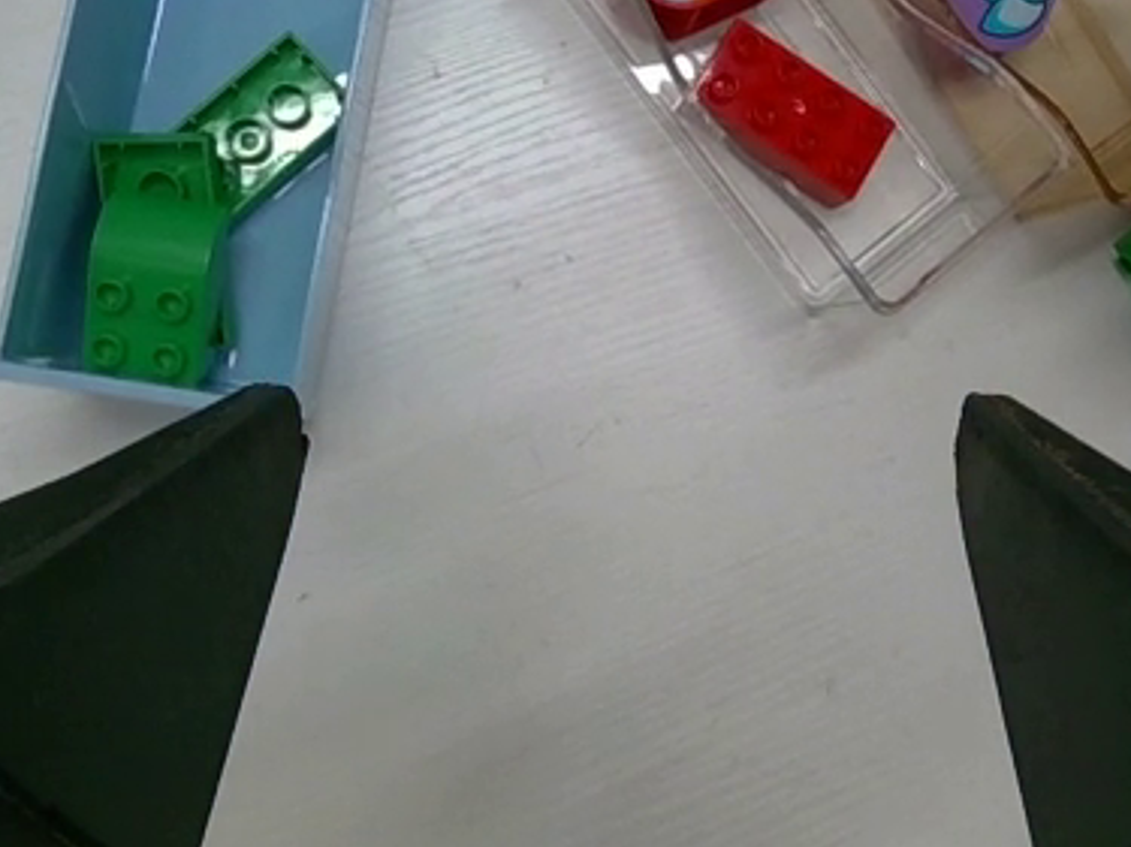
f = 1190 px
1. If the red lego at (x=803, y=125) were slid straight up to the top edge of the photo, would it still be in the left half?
No
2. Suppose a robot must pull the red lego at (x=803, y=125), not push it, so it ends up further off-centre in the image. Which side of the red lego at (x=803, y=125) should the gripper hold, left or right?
Right
